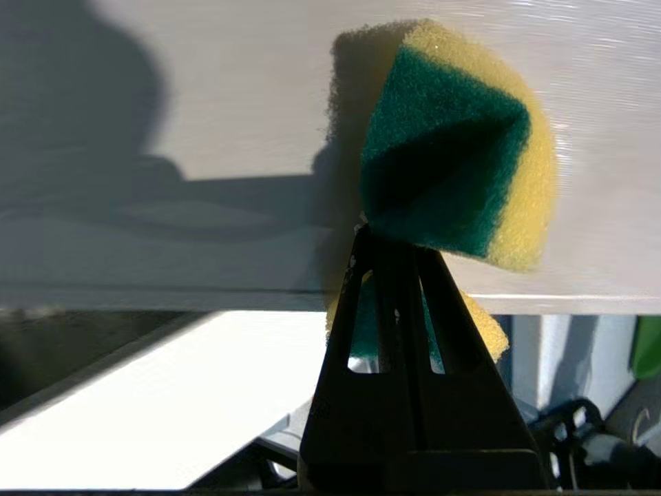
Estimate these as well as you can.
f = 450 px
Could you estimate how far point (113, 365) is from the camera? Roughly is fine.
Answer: 228 millimeters
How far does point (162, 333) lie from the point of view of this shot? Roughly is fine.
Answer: 242 millimeters
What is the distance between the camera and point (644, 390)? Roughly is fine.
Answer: 807 millimeters
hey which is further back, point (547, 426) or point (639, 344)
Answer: point (639, 344)
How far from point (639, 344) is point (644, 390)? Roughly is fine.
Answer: 162 millimeters
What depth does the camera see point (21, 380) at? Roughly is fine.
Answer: 239 millimeters
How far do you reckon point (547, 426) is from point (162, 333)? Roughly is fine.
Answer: 495 millimeters
